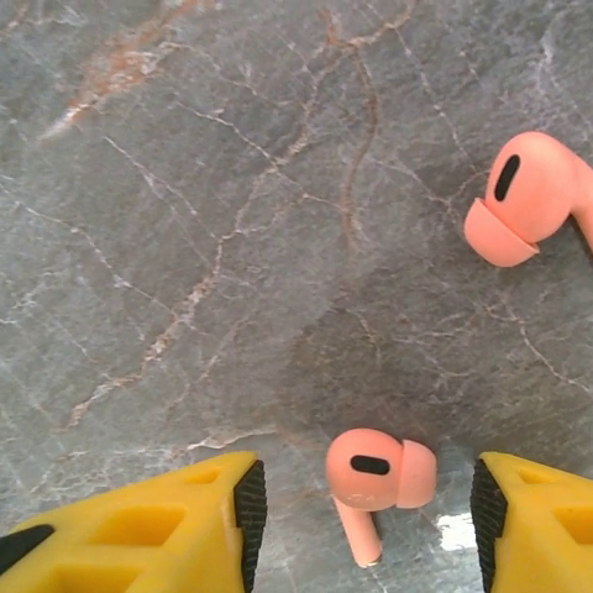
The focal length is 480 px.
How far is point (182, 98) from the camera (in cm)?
9.9
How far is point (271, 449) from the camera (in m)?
0.109
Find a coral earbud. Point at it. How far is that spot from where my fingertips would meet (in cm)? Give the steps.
Where the fingertips would meet: pixel (368, 474), depth: about 9.3 cm
Coral earbud: pixel (377, 472), depth: about 9.0 cm
Ahead = object depth - fingertip depth = 9.0 - 9.3 = -0.3 cm
Right of the fingertips: about 0.2 cm
Down from the fingertips: about -0.2 cm
Total distance = sqrt(ahead^2 + right^2 + down^2) = sqrt((-0.3)^2 + 0.2^2 + (-0.2)^2) = 0.4 cm
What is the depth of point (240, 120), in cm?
9.7
